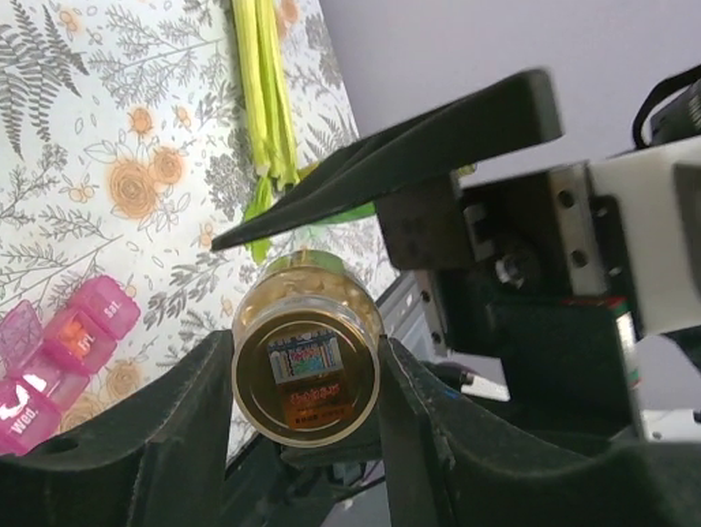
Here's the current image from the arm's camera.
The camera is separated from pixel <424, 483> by 3.4 in.
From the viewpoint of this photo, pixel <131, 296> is 14.9 in away.
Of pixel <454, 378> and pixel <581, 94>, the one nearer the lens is pixel <454, 378>.
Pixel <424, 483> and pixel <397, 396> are 1.1 in apart.
